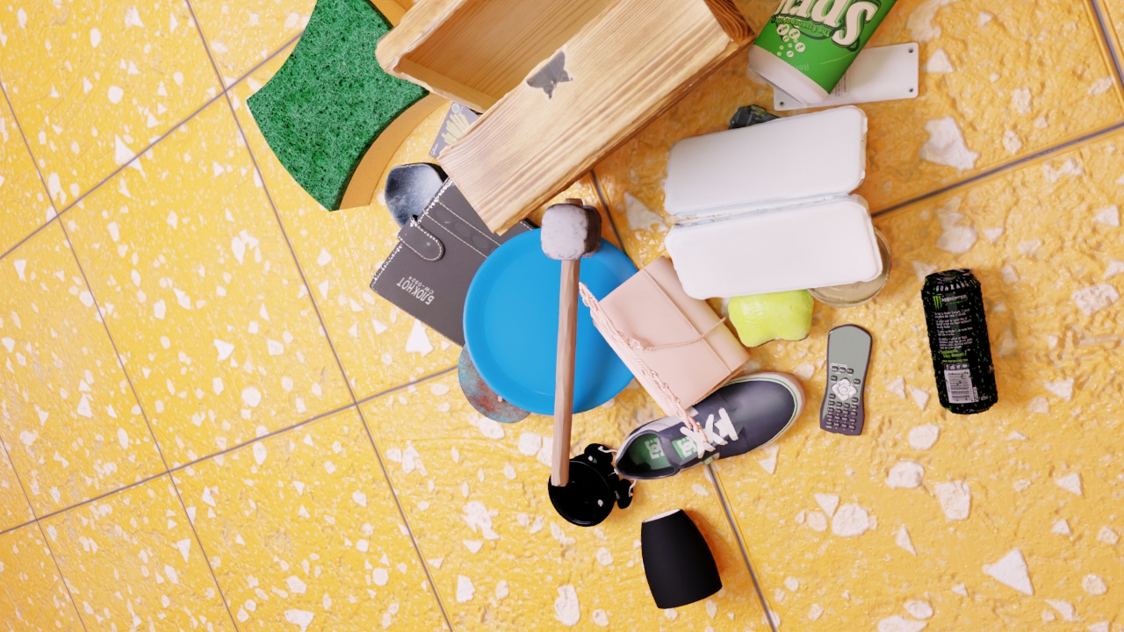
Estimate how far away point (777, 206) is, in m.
0.76
